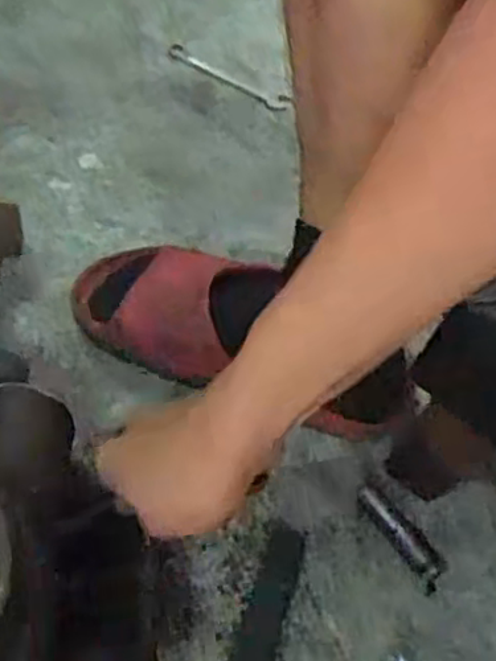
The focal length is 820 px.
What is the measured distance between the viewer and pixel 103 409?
0.656m

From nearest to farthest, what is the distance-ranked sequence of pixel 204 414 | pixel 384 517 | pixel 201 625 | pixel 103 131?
pixel 204 414 < pixel 201 625 < pixel 384 517 < pixel 103 131

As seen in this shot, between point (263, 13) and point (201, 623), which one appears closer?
point (201, 623)

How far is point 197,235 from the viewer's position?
0.763 metres

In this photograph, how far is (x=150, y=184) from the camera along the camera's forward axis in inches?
30.89

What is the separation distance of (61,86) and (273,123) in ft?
0.732

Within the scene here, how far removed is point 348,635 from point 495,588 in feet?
0.361

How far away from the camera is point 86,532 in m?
0.504

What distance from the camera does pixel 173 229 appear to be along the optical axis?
30.05 inches

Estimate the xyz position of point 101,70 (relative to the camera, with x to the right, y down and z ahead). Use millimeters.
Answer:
(-155, -274, 868)

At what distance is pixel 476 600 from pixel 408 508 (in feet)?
0.259

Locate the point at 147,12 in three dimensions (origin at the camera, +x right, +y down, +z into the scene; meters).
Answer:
(-0.113, -0.354, 0.921)

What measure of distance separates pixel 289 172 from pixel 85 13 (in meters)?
0.313

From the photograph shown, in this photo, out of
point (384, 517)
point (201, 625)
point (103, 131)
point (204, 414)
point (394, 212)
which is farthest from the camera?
point (103, 131)

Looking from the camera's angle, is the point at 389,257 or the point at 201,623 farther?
the point at 201,623

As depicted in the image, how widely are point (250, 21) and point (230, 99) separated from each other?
0.130m

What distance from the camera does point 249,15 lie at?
936 millimetres

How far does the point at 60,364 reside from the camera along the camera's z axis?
66.6cm

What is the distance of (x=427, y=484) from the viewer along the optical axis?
0.637m

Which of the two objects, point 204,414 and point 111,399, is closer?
point 204,414

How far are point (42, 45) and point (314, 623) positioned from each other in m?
0.647

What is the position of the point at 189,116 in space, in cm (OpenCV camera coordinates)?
(-6.0, -21.6, 84.0)

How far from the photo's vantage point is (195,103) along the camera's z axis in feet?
2.794
